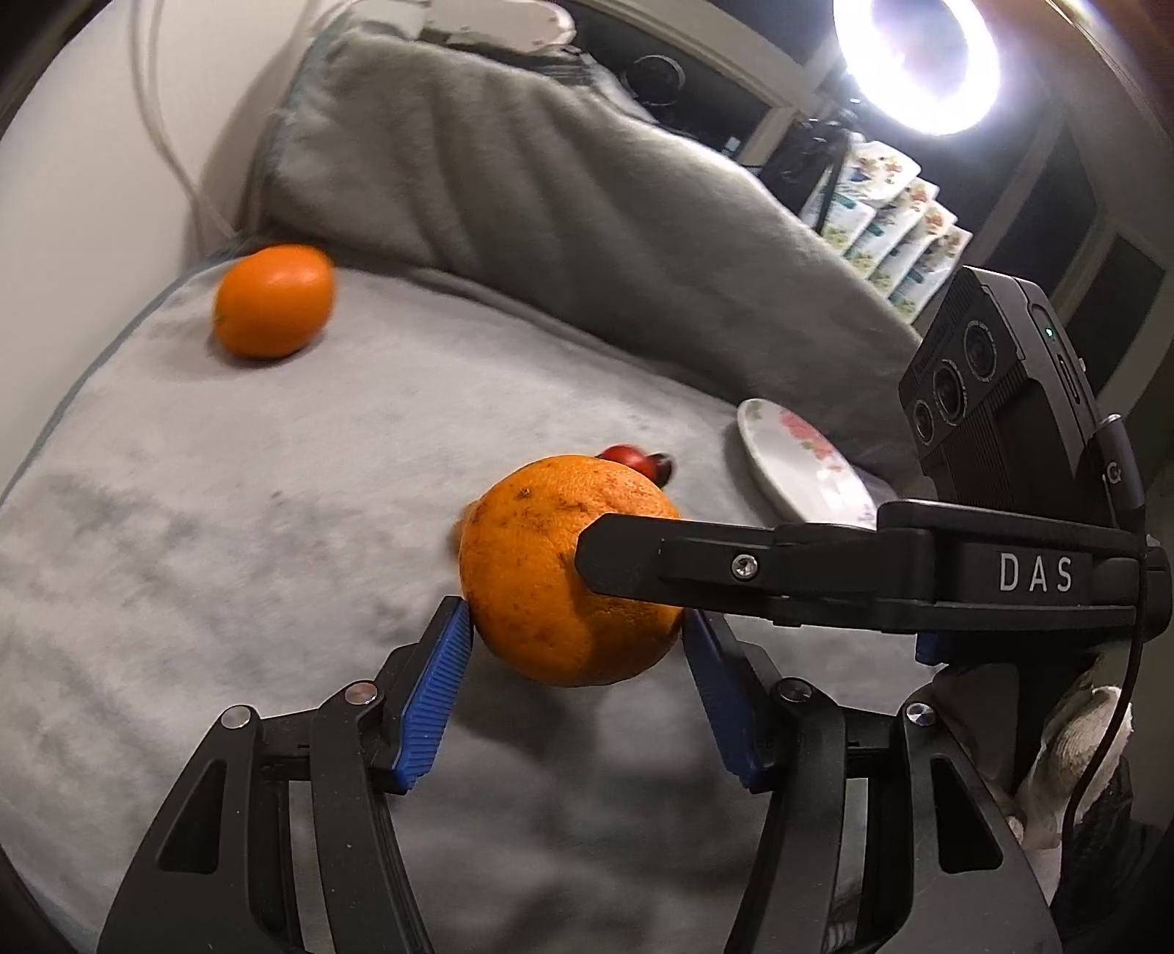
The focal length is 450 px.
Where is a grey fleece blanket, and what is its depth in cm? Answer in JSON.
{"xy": [218, 531], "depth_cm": 13.3}
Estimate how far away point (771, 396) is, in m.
0.43
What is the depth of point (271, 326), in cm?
18.4
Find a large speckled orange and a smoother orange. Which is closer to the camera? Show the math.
Large speckled orange: pixel (536, 614), depth ~ 10.9 cm
Smoother orange: pixel (275, 299), depth ~ 17.9 cm
Comparison: 10.9 < 17.9
Closer to the camera: large speckled orange
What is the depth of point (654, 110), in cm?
101.4
